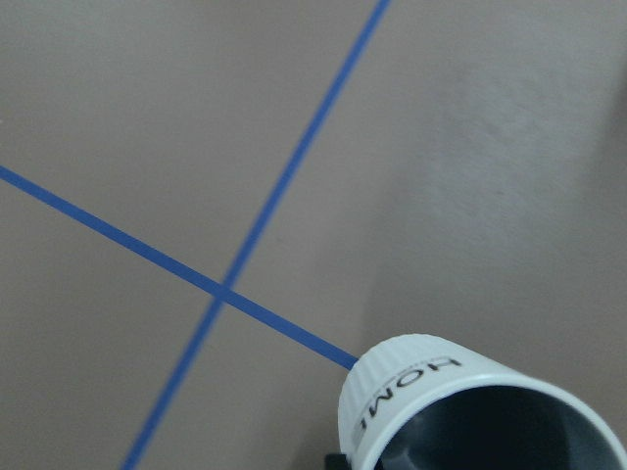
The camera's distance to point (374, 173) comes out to 13.9 inches.
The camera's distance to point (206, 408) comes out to 12.5 inches.
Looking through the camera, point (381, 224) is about 13.4 inches away.
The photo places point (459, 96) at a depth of 14.4 inches.
